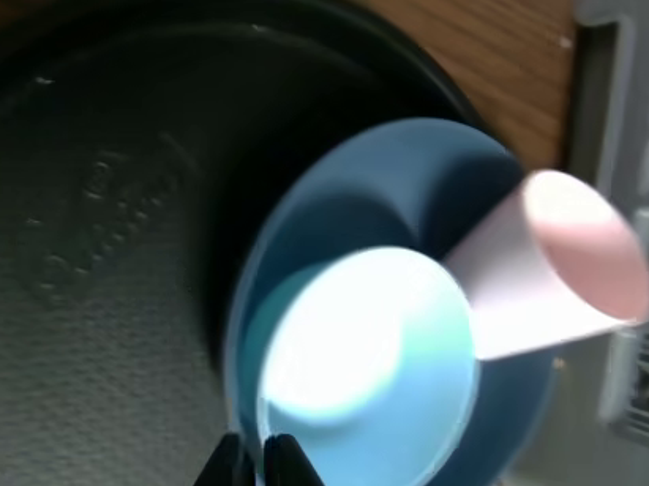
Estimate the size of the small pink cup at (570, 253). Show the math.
True span ~ 8.4 cm
Endpoints: (464, 290), (633, 232)
Apparent span = sqrt((633 - 464)**2 + (290 - 232)**2) = 179 px
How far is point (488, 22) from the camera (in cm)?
29.4
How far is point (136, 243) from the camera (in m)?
0.217
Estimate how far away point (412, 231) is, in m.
0.280
